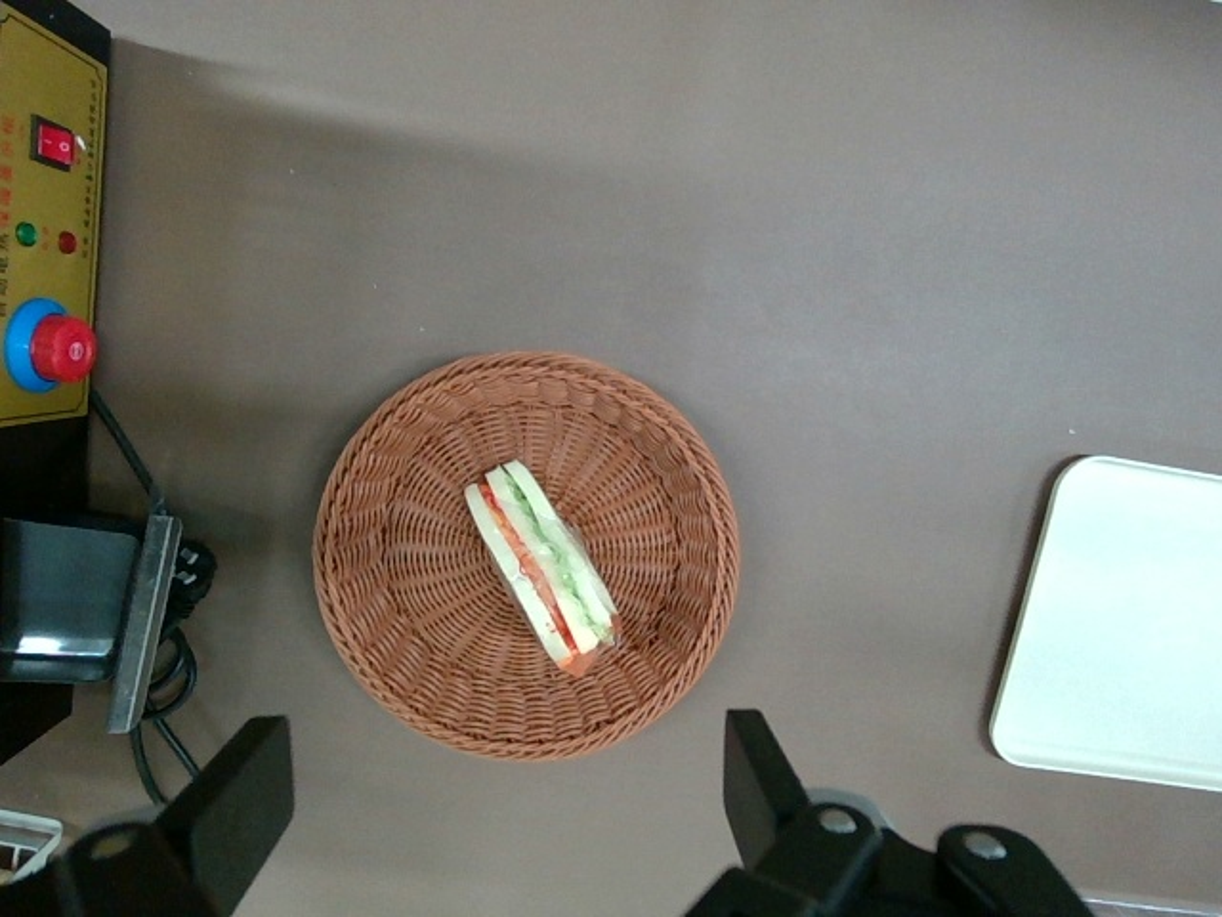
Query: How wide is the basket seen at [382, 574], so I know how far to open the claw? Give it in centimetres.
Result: 29.0
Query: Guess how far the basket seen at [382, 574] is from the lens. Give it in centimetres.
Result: 54.7
